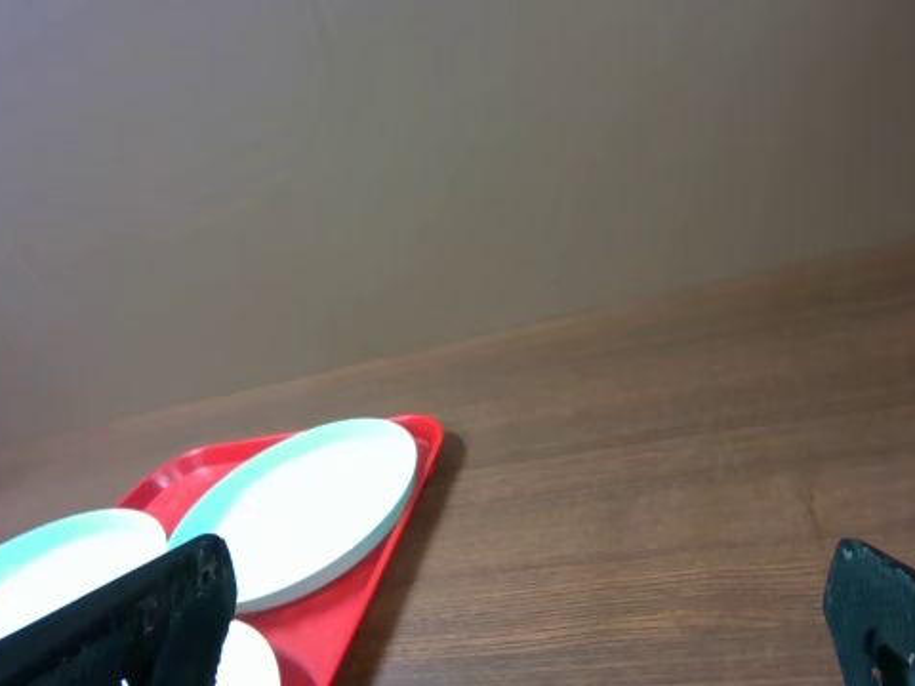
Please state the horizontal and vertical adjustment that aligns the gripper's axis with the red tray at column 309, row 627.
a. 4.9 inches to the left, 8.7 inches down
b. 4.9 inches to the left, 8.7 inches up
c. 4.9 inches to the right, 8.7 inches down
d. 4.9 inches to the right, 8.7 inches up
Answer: a.
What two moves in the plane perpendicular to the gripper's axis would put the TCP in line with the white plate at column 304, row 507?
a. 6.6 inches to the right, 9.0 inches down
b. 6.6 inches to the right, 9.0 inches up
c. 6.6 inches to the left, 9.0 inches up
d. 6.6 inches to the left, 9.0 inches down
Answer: d.
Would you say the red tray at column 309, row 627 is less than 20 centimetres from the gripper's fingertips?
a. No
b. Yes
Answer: a.
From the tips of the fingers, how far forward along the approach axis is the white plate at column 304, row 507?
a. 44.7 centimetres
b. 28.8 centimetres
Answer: b.
